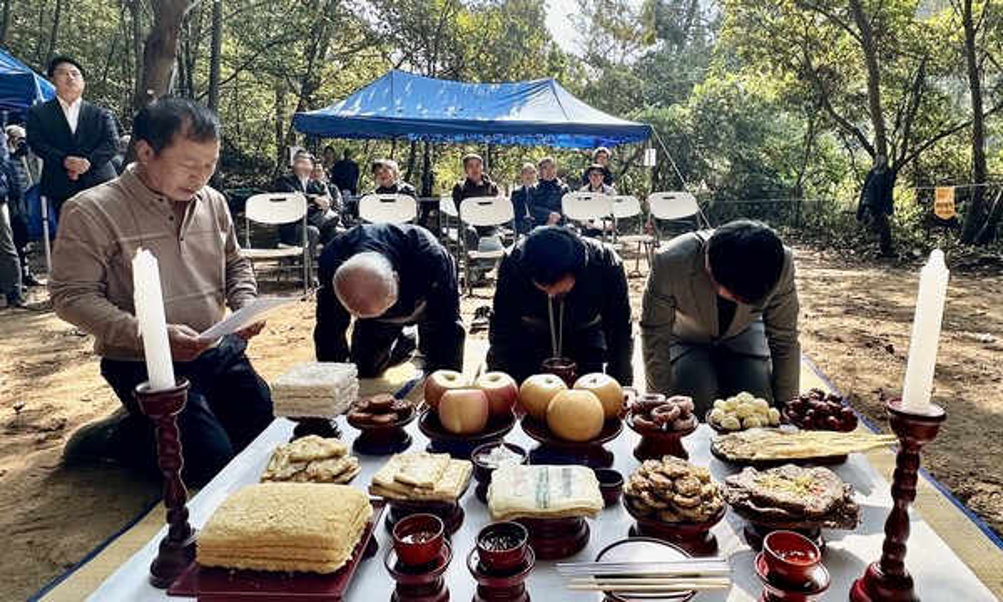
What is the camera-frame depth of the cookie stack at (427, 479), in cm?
124.5
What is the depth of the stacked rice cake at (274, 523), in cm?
104.5
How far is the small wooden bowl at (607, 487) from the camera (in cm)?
134.2
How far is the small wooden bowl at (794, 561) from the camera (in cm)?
99.3
